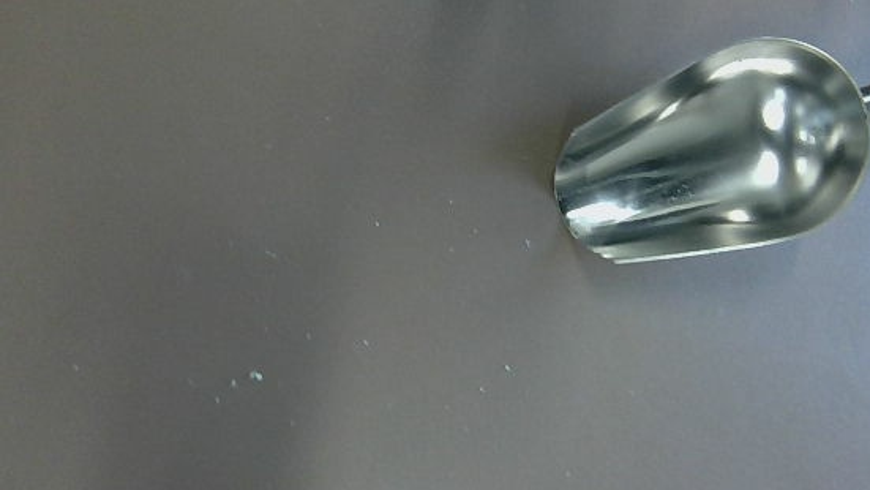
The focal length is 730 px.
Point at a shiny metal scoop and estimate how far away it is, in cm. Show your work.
Pixel: (738, 154)
Endpoints: (743, 42), (829, 215)
Apparent size = √((829 − 743)² + (215 − 42)²) = 193 px
Real size ≈ 9.3 cm
Depth = focal length × real size ÷ apparent size = 730 × 9.3 ÷ 193 = 35.2 cm
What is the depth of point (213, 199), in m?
0.344
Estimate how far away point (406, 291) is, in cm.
35.4
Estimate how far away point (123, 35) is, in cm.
34.2
